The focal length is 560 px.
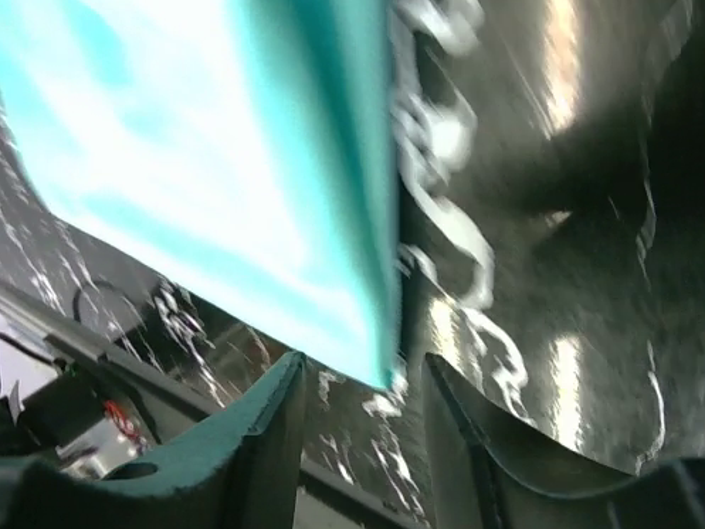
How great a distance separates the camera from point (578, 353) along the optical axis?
6.06 inches

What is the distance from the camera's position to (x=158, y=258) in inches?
10.84

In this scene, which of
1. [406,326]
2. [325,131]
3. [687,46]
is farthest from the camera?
[406,326]

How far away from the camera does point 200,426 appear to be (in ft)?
0.316

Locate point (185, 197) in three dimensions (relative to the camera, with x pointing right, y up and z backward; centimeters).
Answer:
(-6.6, 2.6, -22.3)

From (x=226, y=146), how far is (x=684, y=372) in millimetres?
148

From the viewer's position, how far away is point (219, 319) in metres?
0.303

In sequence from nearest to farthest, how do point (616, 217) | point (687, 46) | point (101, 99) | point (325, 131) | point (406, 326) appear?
point (687, 46)
point (616, 217)
point (325, 131)
point (406, 326)
point (101, 99)

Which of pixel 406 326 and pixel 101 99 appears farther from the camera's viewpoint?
pixel 101 99

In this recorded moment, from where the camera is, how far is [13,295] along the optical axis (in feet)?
2.150

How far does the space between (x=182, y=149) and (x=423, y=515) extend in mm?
200

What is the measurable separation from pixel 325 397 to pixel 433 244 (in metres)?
0.127

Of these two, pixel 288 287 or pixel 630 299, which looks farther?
pixel 288 287

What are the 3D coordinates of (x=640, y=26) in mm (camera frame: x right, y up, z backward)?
(55, 45, -106)

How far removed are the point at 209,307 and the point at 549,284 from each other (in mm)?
203

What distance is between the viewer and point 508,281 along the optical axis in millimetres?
157

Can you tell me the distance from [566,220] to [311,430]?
0.206 m

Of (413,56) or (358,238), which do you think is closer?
(413,56)

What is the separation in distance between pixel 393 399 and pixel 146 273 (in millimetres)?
185

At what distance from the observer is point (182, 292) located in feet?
1.040

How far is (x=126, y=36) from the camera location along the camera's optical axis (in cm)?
19.2

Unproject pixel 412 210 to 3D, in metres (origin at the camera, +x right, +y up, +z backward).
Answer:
(0.018, 0.016, -0.169)

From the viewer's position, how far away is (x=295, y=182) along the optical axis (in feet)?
0.550
